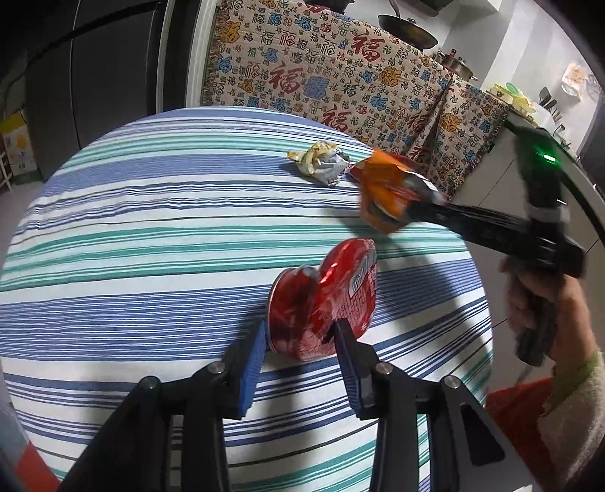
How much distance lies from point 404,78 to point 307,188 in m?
0.839

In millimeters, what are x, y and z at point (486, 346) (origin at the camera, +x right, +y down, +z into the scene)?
(244, 114, 209)

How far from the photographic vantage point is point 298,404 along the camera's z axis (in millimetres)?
134

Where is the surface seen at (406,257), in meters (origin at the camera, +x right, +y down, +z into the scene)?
(0.128, -0.002, 0.252)

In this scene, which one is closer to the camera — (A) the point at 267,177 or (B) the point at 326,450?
(B) the point at 326,450

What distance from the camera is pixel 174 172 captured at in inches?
8.87

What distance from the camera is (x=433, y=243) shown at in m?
0.294

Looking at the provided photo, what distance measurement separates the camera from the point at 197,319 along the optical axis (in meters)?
0.147

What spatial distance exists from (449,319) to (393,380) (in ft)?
0.673

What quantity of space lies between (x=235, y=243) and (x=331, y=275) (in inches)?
4.28

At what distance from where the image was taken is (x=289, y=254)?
20.4 centimetres

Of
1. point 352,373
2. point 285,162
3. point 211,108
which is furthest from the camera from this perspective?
point 211,108

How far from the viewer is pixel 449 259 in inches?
11.17

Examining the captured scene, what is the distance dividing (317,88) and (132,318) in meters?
0.904

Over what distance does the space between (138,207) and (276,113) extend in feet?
1.195

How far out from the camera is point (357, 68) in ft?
2.027

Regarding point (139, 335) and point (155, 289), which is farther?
point (155, 289)

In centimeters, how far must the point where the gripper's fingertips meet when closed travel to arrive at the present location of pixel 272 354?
4.1

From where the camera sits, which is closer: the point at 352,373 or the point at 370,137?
the point at 352,373

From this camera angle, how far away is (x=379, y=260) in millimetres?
235

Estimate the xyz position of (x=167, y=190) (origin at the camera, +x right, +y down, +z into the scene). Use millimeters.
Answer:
(-137, -73, 207)

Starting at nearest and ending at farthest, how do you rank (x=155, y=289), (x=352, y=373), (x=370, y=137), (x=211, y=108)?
(x=352, y=373) → (x=155, y=289) → (x=211, y=108) → (x=370, y=137)

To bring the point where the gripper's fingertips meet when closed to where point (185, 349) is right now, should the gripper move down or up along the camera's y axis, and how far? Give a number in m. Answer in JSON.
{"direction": "down", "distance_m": 0.025}

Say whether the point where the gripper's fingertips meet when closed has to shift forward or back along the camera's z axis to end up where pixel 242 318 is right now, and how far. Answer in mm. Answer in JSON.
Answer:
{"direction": "forward", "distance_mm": 28}

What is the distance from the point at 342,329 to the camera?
0.107 m

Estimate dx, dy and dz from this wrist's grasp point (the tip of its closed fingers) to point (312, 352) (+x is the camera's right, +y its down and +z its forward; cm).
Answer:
(0.7, 1.5, -1.5)

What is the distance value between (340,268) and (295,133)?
347 millimetres
